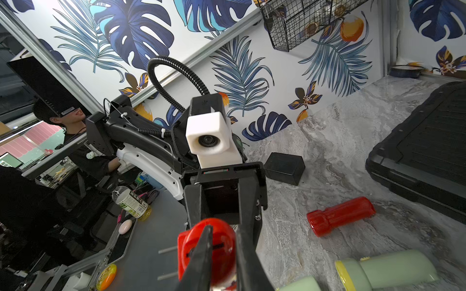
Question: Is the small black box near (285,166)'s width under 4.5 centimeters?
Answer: Nope.

